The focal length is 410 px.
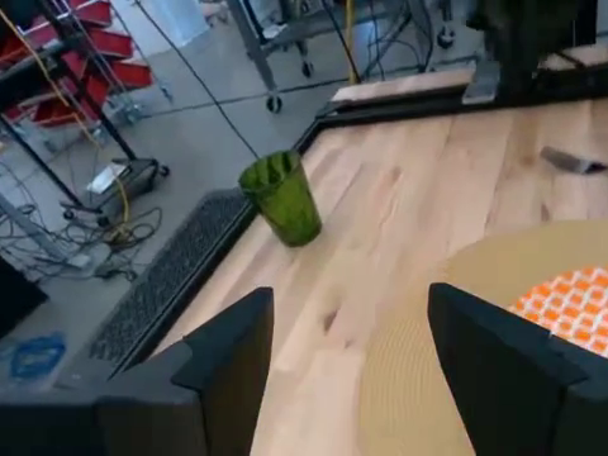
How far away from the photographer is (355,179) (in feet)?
2.166

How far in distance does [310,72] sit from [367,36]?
552 millimetres

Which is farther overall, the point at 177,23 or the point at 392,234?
the point at 177,23

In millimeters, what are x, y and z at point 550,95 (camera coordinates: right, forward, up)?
(371, 603, 199)

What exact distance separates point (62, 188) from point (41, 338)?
3.936 feet

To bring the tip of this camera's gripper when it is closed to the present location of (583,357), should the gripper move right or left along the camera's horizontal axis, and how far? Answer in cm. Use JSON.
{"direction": "right", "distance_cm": 3.1}

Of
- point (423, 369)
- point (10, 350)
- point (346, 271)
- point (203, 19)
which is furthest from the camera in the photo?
point (203, 19)

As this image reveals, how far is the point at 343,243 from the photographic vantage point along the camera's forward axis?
21.70 inches

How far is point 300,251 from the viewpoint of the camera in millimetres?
575

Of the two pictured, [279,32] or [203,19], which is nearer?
[279,32]

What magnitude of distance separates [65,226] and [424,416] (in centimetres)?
336.5

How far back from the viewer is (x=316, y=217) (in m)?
0.574

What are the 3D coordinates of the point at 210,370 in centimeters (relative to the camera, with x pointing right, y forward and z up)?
(-1.4, 6.2, -2.2)

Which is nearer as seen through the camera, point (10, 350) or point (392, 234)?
point (392, 234)

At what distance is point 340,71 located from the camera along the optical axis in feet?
10.891

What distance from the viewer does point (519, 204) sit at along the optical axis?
1.577 ft

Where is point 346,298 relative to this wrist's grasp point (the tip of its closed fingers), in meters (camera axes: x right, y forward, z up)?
(0.036, 0.367, -0.062)

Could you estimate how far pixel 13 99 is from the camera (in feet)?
8.025

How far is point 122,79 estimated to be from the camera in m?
4.320

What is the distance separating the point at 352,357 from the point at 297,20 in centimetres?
347.2

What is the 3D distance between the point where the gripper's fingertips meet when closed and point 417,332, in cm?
32.0

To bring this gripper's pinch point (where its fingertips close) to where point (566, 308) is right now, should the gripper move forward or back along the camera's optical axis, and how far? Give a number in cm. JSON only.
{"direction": "forward", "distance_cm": 24.2}

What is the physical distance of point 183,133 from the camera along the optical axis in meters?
3.739

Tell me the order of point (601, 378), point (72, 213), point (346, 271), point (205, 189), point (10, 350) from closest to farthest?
point (601, 378), point (346, 271), point (10, 350), point (205, 189), point (72, 213)

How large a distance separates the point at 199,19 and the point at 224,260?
17.841 feet

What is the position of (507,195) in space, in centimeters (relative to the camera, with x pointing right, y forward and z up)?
(25.2, 49.9, 4.0)

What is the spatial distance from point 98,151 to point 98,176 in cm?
77.6
